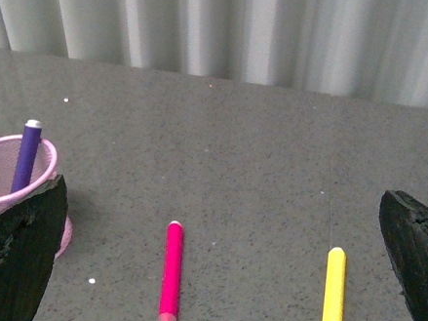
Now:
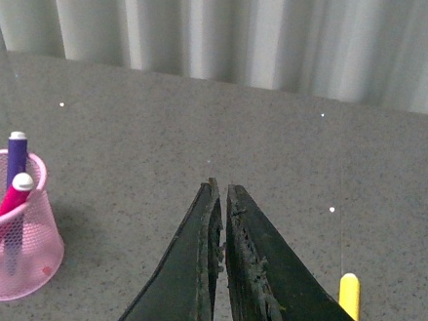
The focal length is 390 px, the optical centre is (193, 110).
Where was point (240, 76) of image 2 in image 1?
[236, 73]
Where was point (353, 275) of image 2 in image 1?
[340, 249]
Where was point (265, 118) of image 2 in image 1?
[260, 111]
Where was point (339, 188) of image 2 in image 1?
[329, 174]
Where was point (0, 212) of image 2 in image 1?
[15, 189]
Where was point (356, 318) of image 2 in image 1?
[342, 286]
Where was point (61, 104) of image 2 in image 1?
[65, 100]
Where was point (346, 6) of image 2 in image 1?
[336, 4]
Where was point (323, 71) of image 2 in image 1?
[315, 67]
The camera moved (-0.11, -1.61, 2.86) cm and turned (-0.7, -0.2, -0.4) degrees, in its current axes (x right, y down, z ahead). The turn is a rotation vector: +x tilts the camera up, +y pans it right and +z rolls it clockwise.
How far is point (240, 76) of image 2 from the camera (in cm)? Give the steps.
Match in image 1: (236, 73)
Lens distortion: small
Without the rotation = (236, 73) rotated by (0.7, 0.2, 0.4) degrees = (238, 68)
Shift in y = 68 - 76 = -8 px, too small to triangulate
Depth ≈ 67.4 cm
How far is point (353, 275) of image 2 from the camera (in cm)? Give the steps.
Match in image 1: (340, 249)
Lens distortion: small
Without the rotation = (340, 249) rotated by (0.7, 0.2, 0.4) degrees = (340, 245)
Shift in y = 245 - 275 = -30 px
Pixels from centre = 245 - 110 = 135 px
Depth = (focal length * move down - pixels from centre * move ahead) / shift = (390 * (-1.61) - 135 * 2.86) / (-30) = (-627.9 - 386.1) / (-30) = -1014 / (-30) = 33.8 cm
